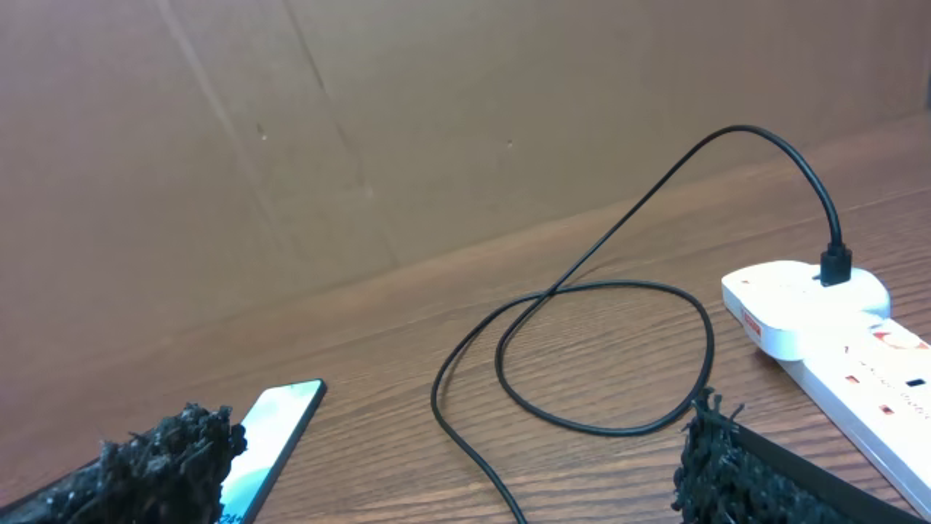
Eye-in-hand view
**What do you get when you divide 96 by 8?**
It is 12.

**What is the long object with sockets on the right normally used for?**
It is used to supply electricity to several devices from one outlet.

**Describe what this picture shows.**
A black cable runs from a white charger on a power strip across a wooden surface, with a phone lying to the left and two dark, rough-tipped gripper fingers at the bottom edge.

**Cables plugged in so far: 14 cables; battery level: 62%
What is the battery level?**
The battery level is 62%.

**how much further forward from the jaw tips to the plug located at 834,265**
Approximately 171mm.

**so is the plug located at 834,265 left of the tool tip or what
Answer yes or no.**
No.

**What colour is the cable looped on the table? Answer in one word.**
Black

